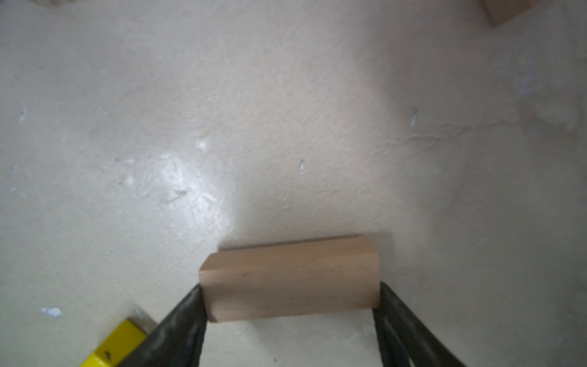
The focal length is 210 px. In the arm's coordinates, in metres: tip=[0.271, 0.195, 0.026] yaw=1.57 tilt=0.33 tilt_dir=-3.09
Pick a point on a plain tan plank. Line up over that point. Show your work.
Plain tan plank: pixel (319, 277)
Where the gripper would land: (287, 298)
Offset right in the picture ≈ 0.013 m
Offset up in the picture ≈ 0.014 m
Picture right, in the arm's axes = (cos(yaw), sin(yaw)) = (cos(1.57), sin(1.57)) = (0.001, 1.000)
Picture up, in the arm's axes = (-sin(yaw), cos(yaw)) = (-1.000, 0.001)
Move = offset right * picture right + offset up * picture up = 0.013 * (0.001, 1.000) + 0.014 * (-1.000, 0.001) = (-0.014, 0.013) m
New position = tip + move = (0.271, 0.195) + (-0.014, 0.013) = (0.257, 0.208) m
Distance to move = sqrt((-0.014)^2 + 0.013^2) = 0.019 m
Lined up already (within 0.02 m)? 0.019 < 0.02, so yes
